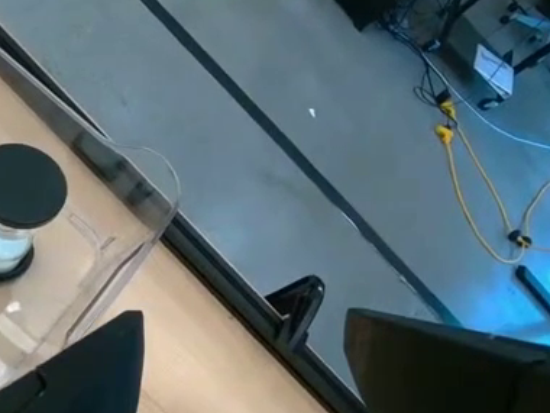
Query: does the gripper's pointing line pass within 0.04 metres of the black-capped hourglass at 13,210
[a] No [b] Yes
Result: a
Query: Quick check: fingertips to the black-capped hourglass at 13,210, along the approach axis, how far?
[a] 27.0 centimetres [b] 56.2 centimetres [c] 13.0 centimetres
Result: c
